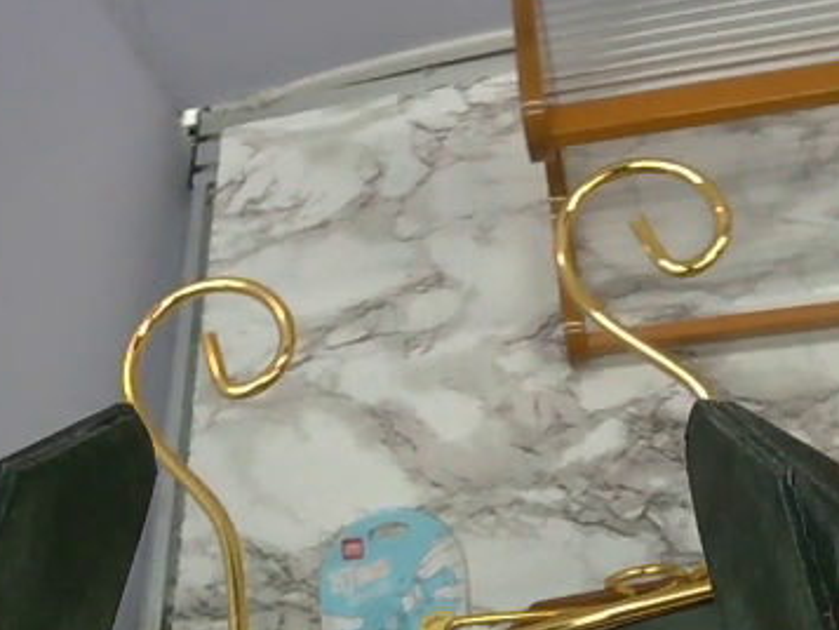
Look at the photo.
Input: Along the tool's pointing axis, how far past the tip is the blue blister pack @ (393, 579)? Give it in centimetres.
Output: Approx. 12.3 cm.
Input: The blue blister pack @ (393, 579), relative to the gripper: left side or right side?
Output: For the blue blister pack @ (393, 579), it's left.
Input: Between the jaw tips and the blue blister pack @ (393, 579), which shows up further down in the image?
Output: The blue blister pack @ (393, 579) is further down in the image.
